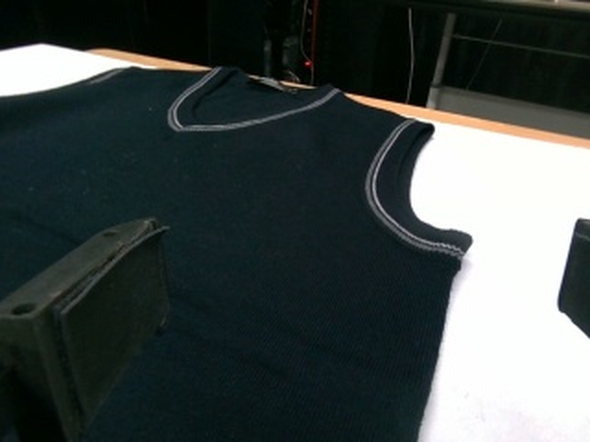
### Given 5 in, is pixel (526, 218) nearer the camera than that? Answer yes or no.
no

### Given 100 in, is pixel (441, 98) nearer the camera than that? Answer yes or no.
yes

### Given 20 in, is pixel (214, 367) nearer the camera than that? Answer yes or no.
yes

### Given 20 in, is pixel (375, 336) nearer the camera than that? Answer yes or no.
yes

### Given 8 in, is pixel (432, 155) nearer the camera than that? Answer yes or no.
no

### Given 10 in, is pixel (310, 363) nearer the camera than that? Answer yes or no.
yes

